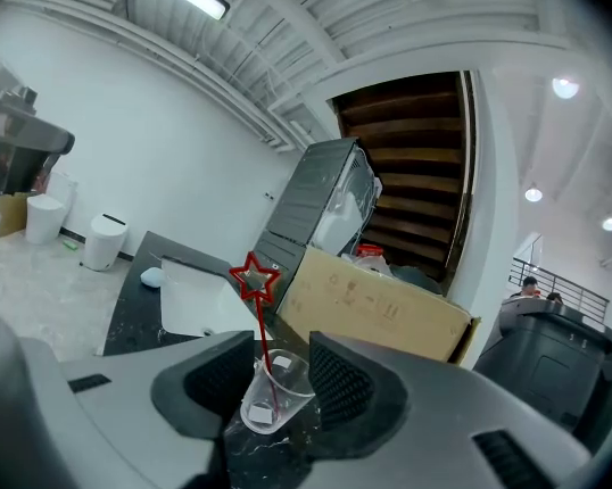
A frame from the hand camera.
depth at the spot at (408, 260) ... 225.2cm
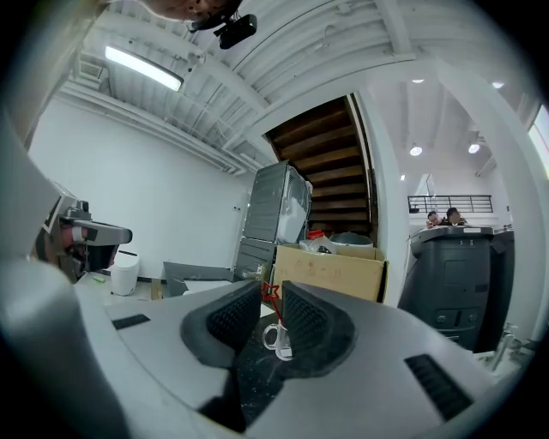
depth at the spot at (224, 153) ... 246.5cm
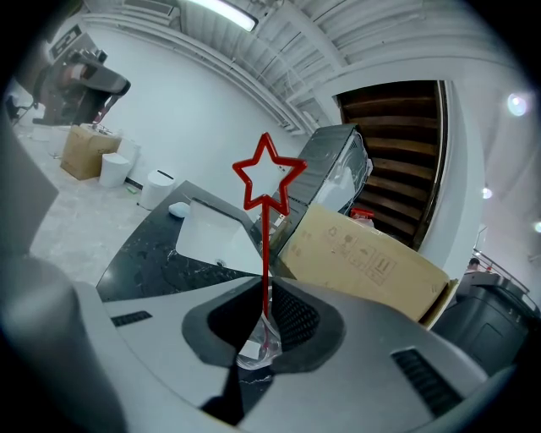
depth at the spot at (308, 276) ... 41.3cm
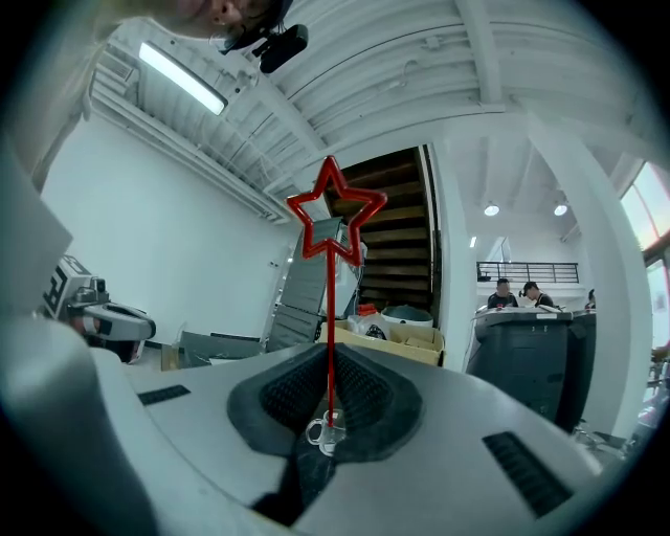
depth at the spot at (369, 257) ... 234.5cm
